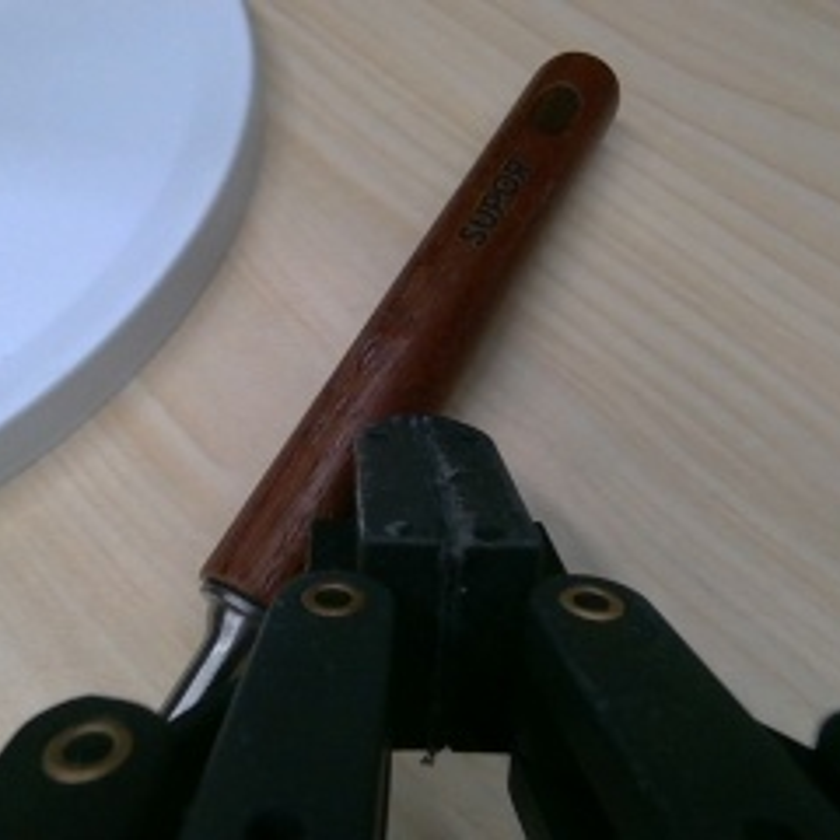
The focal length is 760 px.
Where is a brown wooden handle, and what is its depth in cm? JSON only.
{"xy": [400, 362], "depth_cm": 10.1}
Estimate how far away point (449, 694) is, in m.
0.076
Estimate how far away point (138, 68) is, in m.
0.162
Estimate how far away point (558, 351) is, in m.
0.135
